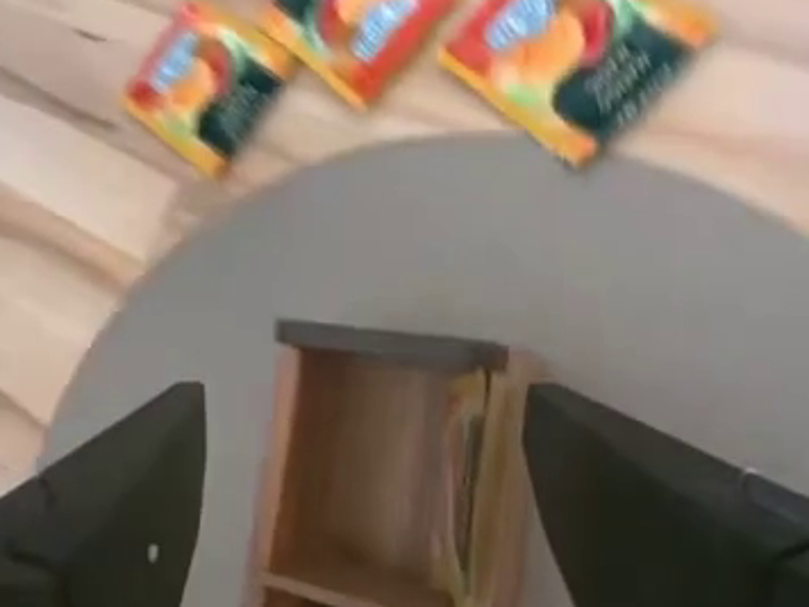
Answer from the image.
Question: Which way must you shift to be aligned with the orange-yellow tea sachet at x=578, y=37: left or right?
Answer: Right!

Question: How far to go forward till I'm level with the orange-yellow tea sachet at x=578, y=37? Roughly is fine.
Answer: 0.18 m more.

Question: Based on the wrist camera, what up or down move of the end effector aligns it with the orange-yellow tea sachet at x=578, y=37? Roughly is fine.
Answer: Jog 0.05 m up.

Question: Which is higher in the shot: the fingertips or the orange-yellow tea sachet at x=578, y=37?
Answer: The orange-yellow tea sachet at x=578, y=37 is higher in the shot.

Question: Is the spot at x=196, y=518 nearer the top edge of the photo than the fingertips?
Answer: No.

